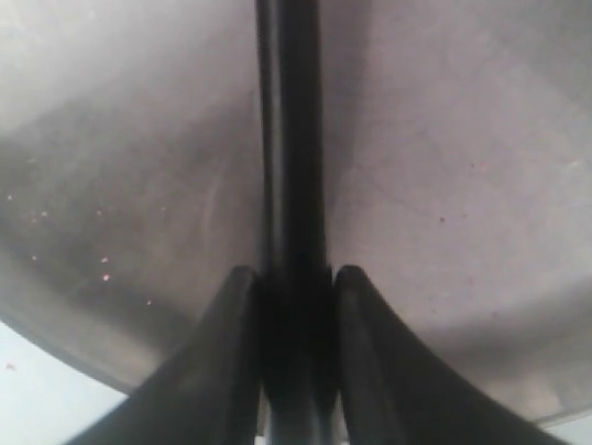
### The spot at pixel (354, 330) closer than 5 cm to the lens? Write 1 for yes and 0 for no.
0

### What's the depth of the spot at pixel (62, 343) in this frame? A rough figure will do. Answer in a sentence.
I'd say 15 cm.

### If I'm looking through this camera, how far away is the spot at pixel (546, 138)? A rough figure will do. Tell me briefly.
Estimated at 13 cm.

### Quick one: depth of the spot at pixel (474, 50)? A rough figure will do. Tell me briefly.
13 cm or so.

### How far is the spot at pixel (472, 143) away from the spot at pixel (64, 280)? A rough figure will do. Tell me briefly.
Somewhere around 11 cm.

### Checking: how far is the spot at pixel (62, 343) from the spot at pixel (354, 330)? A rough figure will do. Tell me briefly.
Approximately 9 cm.

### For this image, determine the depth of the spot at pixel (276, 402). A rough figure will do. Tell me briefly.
Somewhere near 12 cm.

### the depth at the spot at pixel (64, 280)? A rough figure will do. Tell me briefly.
Somewhere near 14 cm.

